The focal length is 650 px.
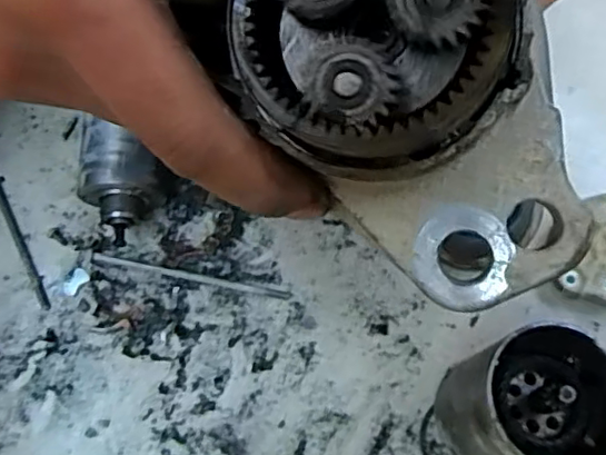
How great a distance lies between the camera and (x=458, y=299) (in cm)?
15.9

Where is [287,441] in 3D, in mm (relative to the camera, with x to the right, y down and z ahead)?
(-9, 121, 378)

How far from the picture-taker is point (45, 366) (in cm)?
38.5

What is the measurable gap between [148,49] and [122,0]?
10 mm

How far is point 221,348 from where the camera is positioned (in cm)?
39.1

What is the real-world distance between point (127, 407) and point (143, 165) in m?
0.14

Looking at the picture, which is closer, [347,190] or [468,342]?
[347,190]

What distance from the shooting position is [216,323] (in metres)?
0.40

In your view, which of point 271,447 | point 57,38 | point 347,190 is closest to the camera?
point 57,38

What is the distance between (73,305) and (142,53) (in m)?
0.30

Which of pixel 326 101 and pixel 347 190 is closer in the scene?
pixel 326 101

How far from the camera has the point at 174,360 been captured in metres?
0.39

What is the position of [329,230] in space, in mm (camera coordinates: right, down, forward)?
(17, 2, 414)

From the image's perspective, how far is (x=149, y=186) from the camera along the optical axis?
377 millimetres

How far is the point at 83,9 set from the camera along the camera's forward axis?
123mm

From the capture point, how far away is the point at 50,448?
0.37 meters

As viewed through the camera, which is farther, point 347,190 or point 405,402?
point 405,402

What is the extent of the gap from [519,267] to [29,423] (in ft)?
1.04

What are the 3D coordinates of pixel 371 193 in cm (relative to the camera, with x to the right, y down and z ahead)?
(1.7, -0.9, 16.4)

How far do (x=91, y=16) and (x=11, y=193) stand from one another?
0.32 m

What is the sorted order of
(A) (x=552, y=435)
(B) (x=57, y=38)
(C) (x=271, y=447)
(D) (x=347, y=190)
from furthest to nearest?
(C) (x=271, y=447)
(A) (x=552, y=435)
(D) (x=347, y=190)
(B) (x=57, y=38)

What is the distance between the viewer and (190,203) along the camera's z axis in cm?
41.6

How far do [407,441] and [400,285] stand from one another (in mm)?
90
